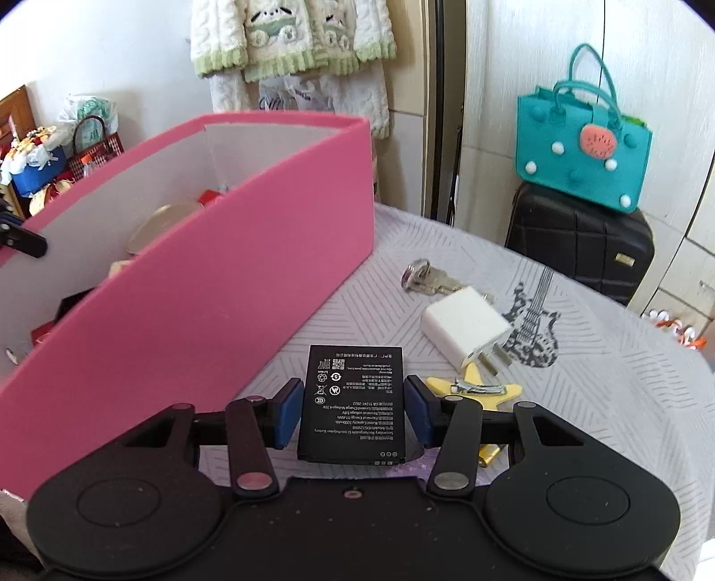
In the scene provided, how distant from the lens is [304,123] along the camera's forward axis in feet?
0.73

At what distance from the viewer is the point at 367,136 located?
0.626ft

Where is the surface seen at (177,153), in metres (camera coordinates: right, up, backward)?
(-0.178, 0.158, -0.272)

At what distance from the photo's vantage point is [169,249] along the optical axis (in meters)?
0.11

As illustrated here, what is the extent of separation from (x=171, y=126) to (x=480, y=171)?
1.20 m

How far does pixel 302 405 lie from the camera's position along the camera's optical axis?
126mm

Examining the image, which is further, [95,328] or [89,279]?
[89,279]

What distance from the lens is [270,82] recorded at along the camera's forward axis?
1.11 m

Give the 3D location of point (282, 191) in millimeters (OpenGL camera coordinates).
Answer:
(-35, 58, -152)

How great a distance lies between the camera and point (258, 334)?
0.599 ft

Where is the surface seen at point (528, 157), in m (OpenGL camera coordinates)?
(0.378, 0.332, -0.593)

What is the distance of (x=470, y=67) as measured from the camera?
0.66 m

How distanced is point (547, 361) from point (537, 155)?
0.60m

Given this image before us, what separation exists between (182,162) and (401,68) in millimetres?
929

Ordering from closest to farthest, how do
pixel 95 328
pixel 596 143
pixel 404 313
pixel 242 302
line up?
pixel 95 328
pixel 242 302
pixel 404 313
pixel 596 143

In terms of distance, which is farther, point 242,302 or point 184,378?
point 242,302

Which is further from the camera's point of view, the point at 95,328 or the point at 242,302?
the point at 242,302

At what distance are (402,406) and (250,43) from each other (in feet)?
2.84

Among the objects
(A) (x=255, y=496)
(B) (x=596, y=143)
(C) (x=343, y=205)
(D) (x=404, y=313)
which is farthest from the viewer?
(B) (x=596, y=143)

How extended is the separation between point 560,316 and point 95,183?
397 millimetres

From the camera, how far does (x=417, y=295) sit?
0.23 meters

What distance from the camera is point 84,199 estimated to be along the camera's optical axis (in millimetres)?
206

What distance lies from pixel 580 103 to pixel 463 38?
15.70 inches
